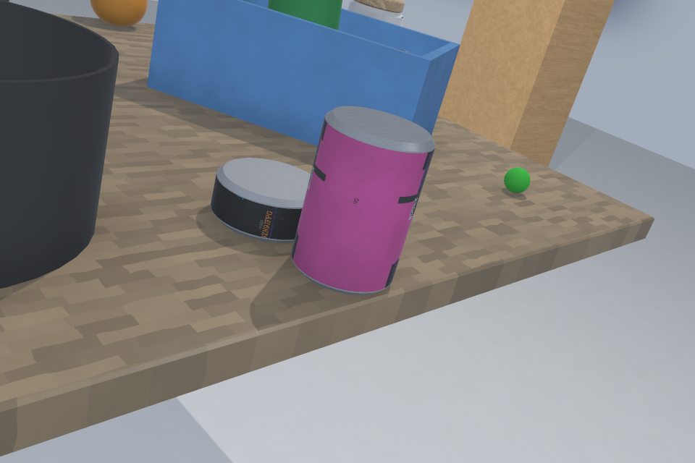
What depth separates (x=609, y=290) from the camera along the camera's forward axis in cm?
244.2

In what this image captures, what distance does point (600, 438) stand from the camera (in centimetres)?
161.6

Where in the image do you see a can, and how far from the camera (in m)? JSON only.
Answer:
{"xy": [360, 199], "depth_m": 0.418}

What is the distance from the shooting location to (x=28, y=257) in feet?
1.21

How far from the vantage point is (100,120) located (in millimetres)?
383

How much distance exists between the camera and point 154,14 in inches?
193.90

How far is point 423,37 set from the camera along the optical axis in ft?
2.75

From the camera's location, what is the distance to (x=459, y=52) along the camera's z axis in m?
3.25

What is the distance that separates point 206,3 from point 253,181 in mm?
305

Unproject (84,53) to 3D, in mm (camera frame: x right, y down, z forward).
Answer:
(-174, -118, 447)

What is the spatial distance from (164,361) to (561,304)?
6.749 feet

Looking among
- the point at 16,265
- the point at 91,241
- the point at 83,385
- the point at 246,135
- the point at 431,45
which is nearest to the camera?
the point at 83,385

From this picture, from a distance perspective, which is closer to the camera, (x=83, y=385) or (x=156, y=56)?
(x=83, y=385)

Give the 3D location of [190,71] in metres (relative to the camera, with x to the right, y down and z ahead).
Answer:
(-0.171, -0.175, 0.738)

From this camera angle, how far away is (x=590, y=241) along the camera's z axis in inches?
27.15

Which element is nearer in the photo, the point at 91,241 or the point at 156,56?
the point at 91,241

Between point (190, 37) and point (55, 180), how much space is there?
0.41m

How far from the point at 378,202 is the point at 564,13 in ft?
9.16
